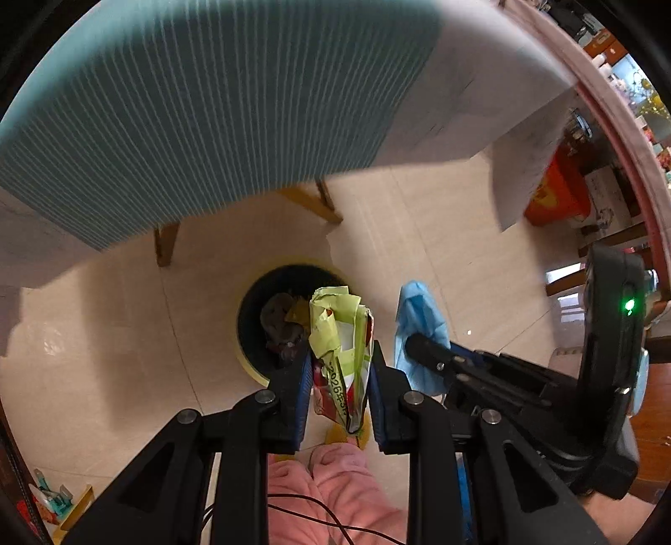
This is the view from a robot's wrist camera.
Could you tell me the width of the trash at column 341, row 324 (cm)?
about 2.1 centimeters
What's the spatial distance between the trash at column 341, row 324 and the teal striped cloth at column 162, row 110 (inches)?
about 4.8 inches
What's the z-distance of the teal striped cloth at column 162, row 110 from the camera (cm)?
about 7.4 centimeters
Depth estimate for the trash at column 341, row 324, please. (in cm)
about 9.6 centimeters
